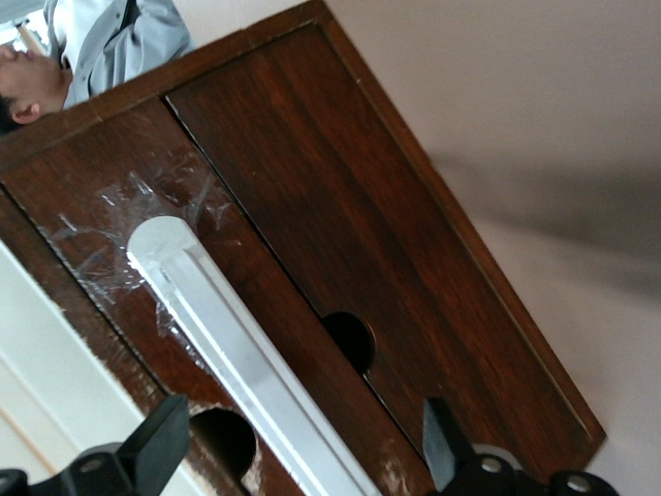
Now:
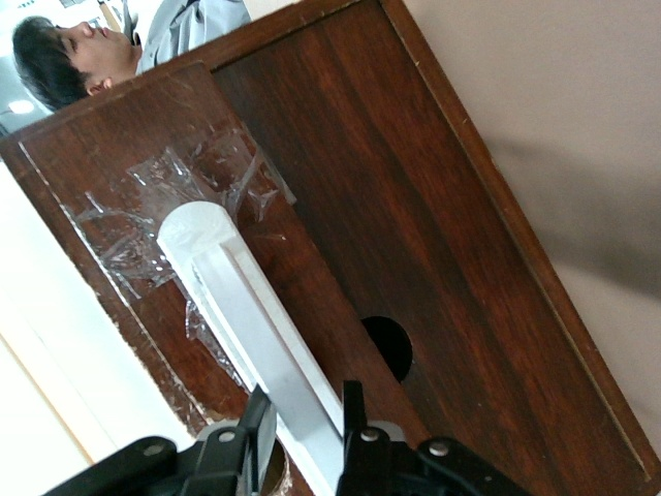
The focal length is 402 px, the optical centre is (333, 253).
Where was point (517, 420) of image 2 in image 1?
[475, 398]
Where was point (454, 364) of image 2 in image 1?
[415, 351]
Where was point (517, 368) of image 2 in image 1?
[471, 350]
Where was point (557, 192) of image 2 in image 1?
[489, 188]
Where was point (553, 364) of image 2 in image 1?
[501, 343]
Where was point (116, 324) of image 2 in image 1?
[86, 341]
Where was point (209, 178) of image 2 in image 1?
[170, 196]
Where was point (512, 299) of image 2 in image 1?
[461, 287]
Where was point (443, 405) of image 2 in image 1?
[408, 391]
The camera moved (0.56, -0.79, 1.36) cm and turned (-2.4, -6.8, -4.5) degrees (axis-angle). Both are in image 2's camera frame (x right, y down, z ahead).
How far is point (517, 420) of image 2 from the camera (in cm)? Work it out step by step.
In image 1: (475, 398)
Lens distortion: small
Corrected for the turn = (475, 398) rotated by (2.4, 6.8, 4.5) degrees = (517, 399)
Parallax in y = 399 − 420 = -21 px
Pixels from centre = 399 − 253 = 146 px
Depth = (focal length × move down − pixels from centre × move ahead) / parallax = (402 × (-0.79) − 146 × 1.36) / (-21) = (-317.58 − 198.56) / (-21) = -516.14 / (-21) = 24.6 cm
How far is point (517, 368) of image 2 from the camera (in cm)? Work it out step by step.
In image 1: (471, 350)
Lens distortion: small
Corrected for the turn = (471, 350) rotated by (2.4, 6.8, 4.5) degrees = (517, 349)
Parallax in y = 349 − 368 = -19 px
Pixels from centre = 349 − 253 = 96 px
Depth = (focal length × move down − pixels from centre × move ahead) / parallax = (402 × (-0.79) − 96 × 1.36) / (-19) = (-317.58 − 130.56) / (-19) = -448.14 / (-19) = 23.6 cm
